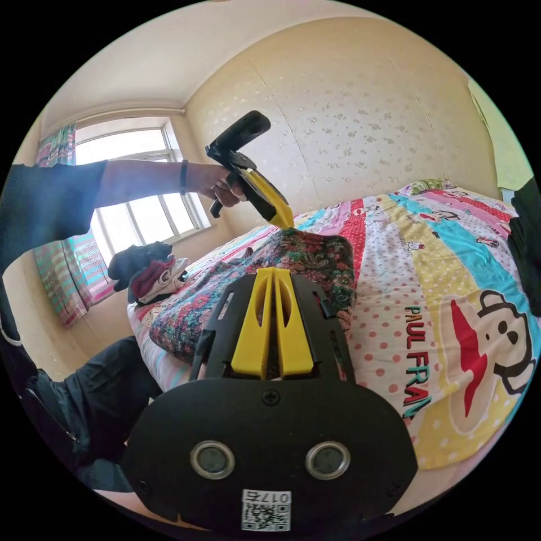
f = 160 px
Between the spot at pixel (291, 351) and the spot at pixel (380, 311), the one closer to the camera is the spot at pixel (291, 351).
Relative to the camera, the spot at pixel (138, 278) sits at a depth of 25.6 in.
Looking at the spot at pixel (145, 296) and the spot at pixel (379, 171), the one further back is the spot at pixel (379, 171).
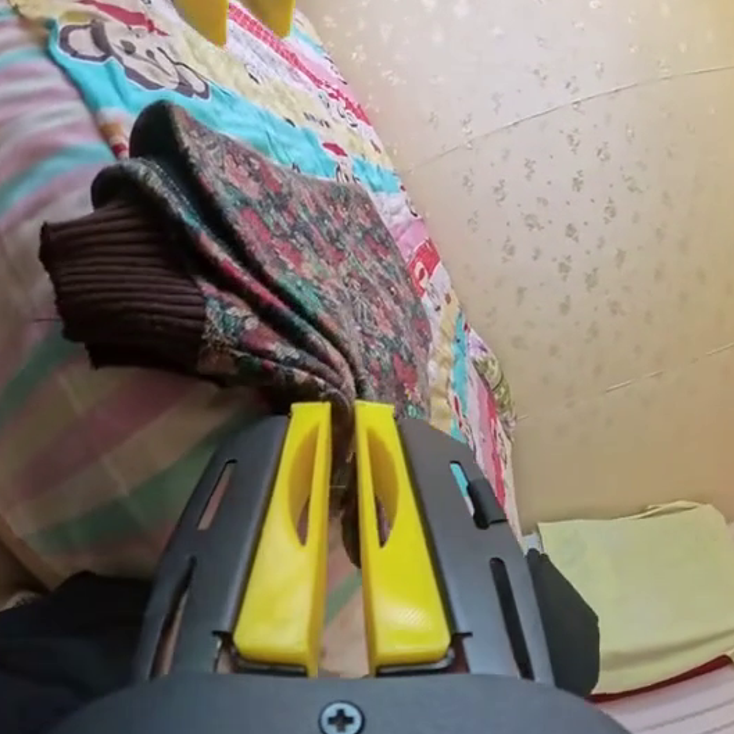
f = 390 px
Between the spot at pixel (82, 507) and the spot at pixel (523, 237), the one closer to the camera is the spot at pixel (82, 507).
Relative to the camera, the spot at pixel (651, 659) sits at a depth of 49.8 in.
Looking at the spot at pixel (609, 576) and the spot at pixel (593, 143), the one further back is the spot at pixel (609, 576).
